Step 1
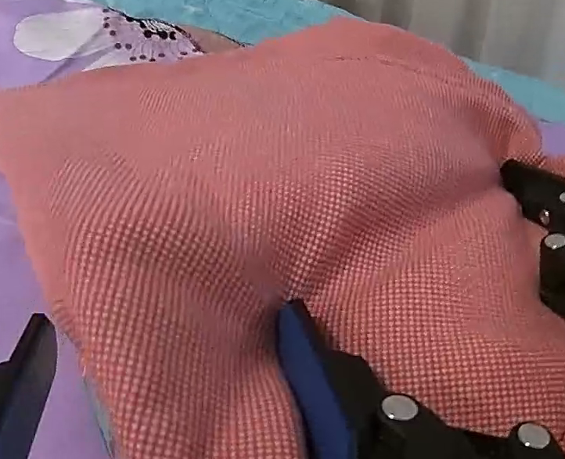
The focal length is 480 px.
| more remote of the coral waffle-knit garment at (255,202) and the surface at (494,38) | the surface at (494,38) |
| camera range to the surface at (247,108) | 6.0 inches |
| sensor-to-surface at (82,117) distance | 5.6 inches |
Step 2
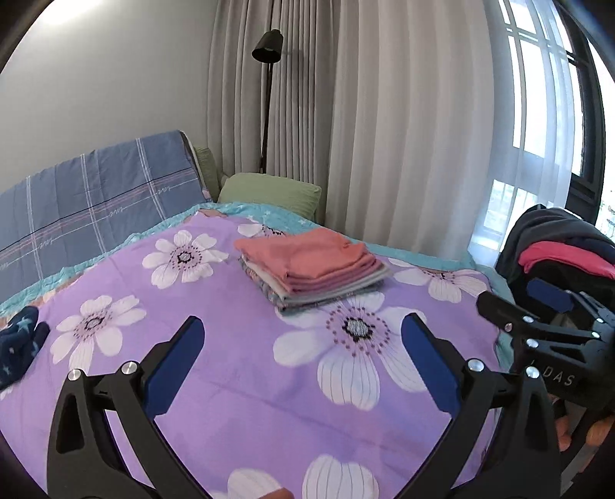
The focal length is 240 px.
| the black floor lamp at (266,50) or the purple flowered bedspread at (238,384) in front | the purple flowered bedspread |
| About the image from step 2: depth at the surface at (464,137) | 26.0 inches |
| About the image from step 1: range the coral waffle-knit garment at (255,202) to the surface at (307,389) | 2.0 inches |
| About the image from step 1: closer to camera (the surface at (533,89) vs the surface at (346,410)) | the surface at (346,410) |
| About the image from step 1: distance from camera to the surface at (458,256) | 5.2 inches |
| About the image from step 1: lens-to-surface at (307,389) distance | 3.8 inches |
